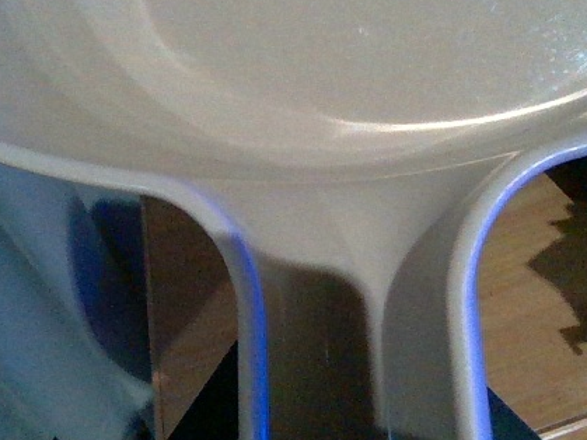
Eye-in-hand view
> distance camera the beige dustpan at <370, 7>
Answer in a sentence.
The beige dustpan at <370, 7> sits 6.0 inches from the camera.
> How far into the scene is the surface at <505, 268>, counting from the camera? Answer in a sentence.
The surface at <505, 268> has a depth from the camera of 17.8 inches.
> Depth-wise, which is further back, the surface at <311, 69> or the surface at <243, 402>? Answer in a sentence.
For the surface at <311, 69> versus the surface at <243, 402>, the deeper object is the surface at <311, 69>.
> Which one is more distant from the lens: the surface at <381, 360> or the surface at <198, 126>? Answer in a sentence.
Of the surface at <381, 360> and the surface at <198, 126>, the one farther from the camera is the surface at <198, 126>.
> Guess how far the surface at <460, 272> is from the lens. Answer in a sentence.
From the viewpoint of this photo, the surface at <460, 272> is 2.6 inches away.
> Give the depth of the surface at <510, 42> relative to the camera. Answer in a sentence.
Relative to the camera, the surface at <510, 42> sits at a depth of 5.8 inches.
